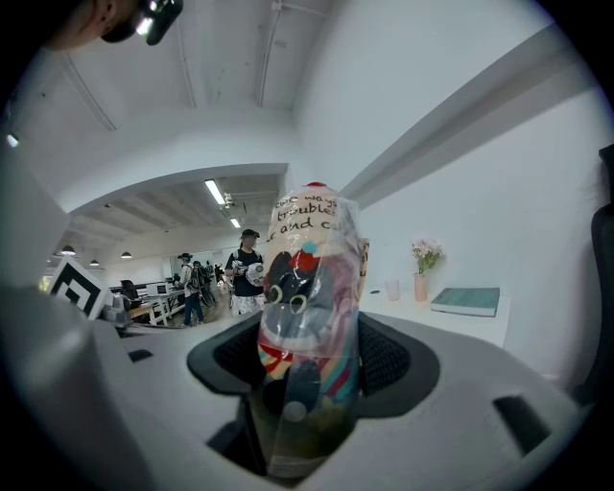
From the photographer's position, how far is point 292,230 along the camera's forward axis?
0.088 metres

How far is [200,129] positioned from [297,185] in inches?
55.39

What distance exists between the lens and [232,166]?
1.324m

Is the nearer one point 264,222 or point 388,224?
point 388,224

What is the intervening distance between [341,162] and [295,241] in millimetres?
1013

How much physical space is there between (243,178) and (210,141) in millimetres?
1994

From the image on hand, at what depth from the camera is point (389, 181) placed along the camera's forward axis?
2.434 ft

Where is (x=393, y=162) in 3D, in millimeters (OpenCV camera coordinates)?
(478, -442, 667)

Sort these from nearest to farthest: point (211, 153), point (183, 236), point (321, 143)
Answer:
point (321, 143) → point (211, 153) → point (183, 236)

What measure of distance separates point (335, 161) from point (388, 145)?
48.0 cm

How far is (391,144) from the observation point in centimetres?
51.6

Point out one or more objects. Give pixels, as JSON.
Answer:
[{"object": "umbrella", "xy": [310, 326]}]

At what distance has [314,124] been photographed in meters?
1.143

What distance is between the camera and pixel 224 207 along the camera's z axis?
3667 mm

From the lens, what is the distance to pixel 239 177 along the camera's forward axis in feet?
10.128

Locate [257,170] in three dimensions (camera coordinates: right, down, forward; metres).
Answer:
(-0.570, -0.833, 1.512)

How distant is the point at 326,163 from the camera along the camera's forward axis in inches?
42.55
